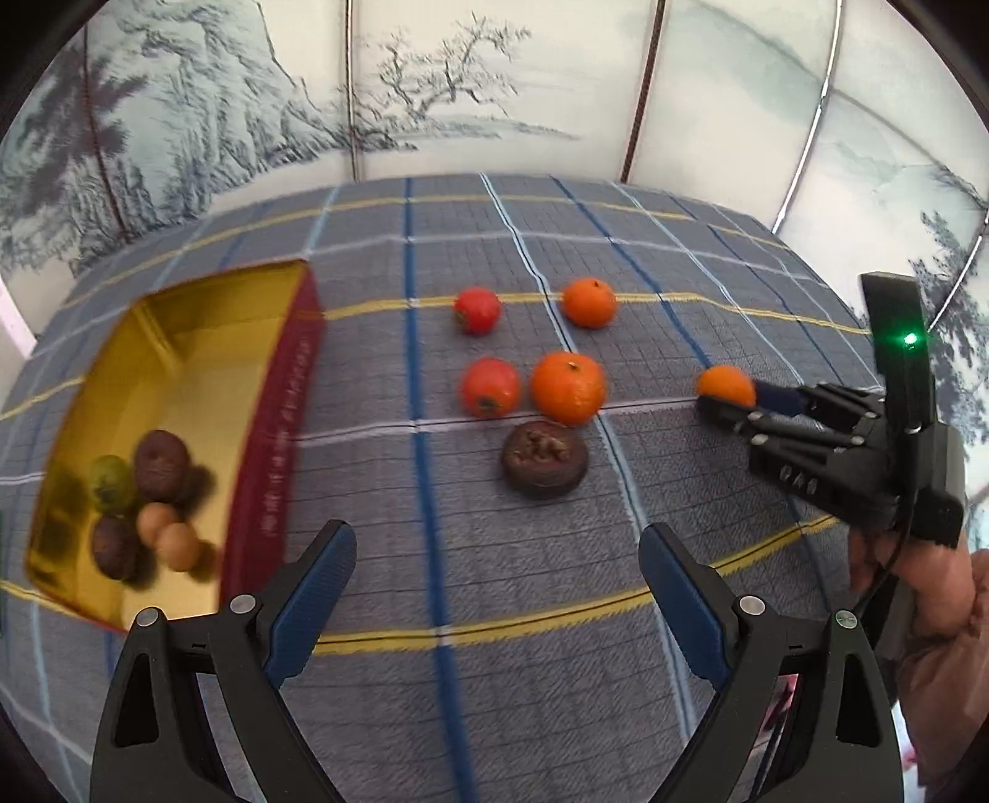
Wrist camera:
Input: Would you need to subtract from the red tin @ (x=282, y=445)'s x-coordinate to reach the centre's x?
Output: no
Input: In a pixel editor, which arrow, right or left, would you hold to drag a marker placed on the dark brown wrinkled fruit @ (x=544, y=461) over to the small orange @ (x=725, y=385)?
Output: right
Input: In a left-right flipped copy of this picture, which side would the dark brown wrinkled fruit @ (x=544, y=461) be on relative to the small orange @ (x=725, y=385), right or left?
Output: right
